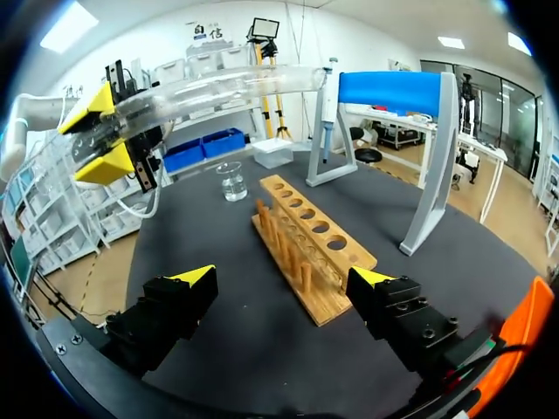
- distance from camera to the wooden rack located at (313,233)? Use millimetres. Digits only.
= 199
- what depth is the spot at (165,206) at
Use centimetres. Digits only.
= 49.2
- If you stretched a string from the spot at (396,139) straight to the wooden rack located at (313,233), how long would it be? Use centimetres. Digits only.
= 322.8
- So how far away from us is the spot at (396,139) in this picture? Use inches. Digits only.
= 100.7
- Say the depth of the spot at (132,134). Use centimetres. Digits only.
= 11.3
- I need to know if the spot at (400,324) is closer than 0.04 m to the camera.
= no
